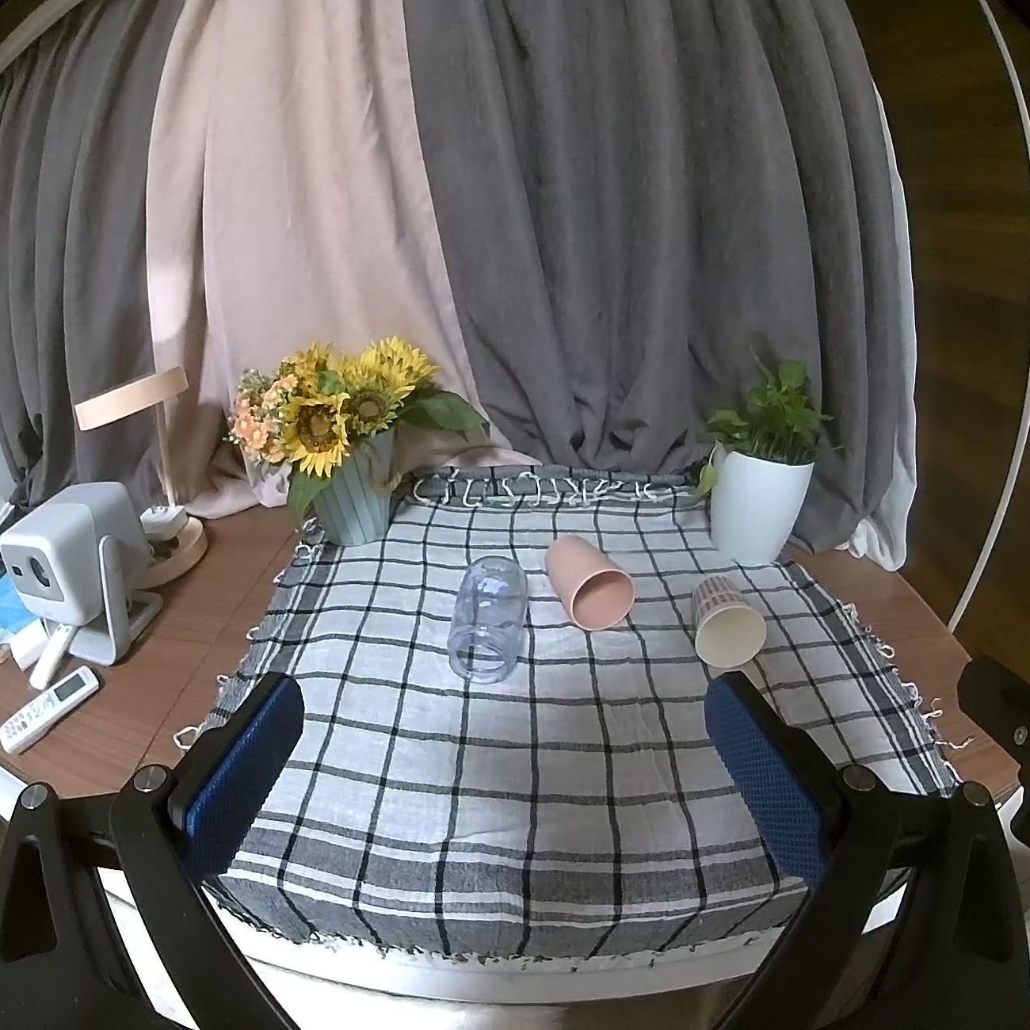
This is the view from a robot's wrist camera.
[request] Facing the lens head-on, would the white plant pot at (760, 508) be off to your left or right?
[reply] Left
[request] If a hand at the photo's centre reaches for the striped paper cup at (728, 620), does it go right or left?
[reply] Right
